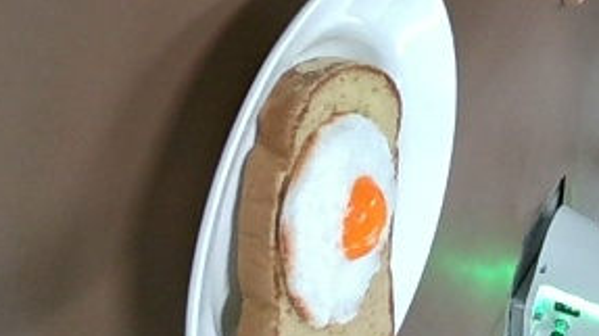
How long does the egg at x=339, y=205 measure from end to end in cm? Number only. Answer: 8.7
